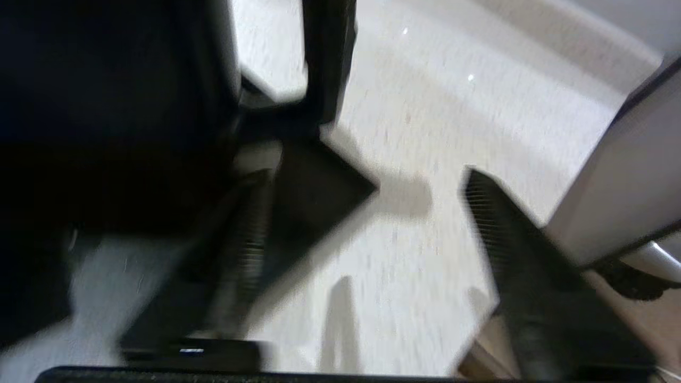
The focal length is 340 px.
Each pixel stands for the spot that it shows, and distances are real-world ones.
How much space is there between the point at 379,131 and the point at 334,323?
0.464 feet

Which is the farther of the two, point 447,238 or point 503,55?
point 503,55

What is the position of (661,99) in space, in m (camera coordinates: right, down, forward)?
(0.327, -0.094, 0.342)

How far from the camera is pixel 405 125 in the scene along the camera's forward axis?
0.867 feet

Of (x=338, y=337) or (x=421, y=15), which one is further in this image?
(x=421, y=15)

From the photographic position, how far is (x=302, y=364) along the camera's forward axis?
0.533 ft

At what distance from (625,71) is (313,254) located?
0.389 meters

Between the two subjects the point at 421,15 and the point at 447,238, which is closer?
the point at 447,238

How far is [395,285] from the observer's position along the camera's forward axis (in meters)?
0.192

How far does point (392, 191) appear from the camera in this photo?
22.7cm

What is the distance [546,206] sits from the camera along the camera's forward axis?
0.251m

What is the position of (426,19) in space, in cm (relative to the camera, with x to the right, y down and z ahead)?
(9.1, -18.0, 35.5)

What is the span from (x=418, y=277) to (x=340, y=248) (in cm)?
4.9

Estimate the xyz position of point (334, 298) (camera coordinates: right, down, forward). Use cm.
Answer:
(-0.3, 5.7, 18.2)

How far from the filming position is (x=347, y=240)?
20.1 centimetres

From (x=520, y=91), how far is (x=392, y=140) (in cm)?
16.2

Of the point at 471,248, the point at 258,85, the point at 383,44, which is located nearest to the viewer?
the point at 471,248

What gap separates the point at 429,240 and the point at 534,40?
0.308 meters

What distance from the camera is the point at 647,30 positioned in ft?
1.134

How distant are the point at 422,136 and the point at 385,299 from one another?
0.434 ft

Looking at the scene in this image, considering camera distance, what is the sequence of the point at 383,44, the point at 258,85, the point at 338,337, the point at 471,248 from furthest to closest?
the point at 383,44
the point at 258,85
the point at 471,248
the point at 338,337

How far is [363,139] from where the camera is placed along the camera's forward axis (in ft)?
0.804

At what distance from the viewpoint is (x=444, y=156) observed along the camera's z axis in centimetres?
25.5
